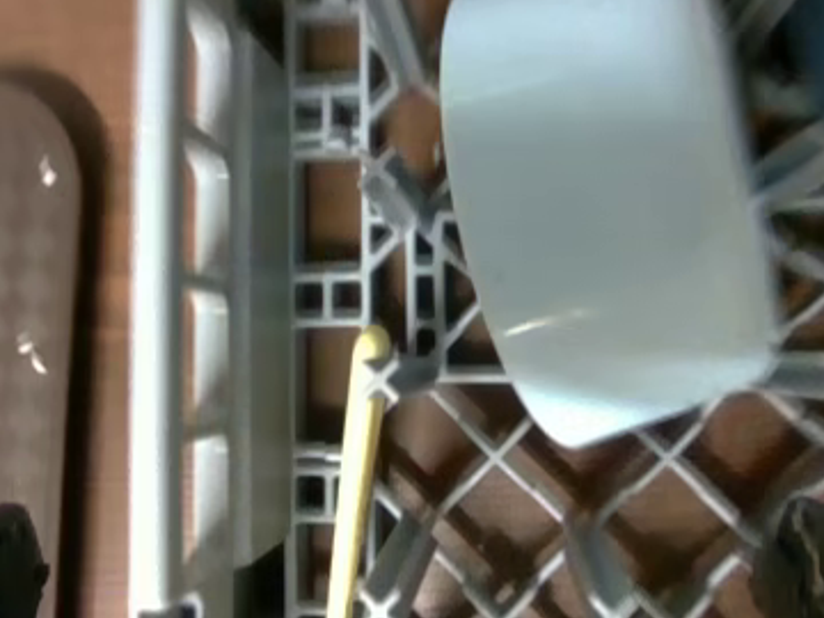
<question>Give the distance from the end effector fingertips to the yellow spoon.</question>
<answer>14.0 cm</answer>
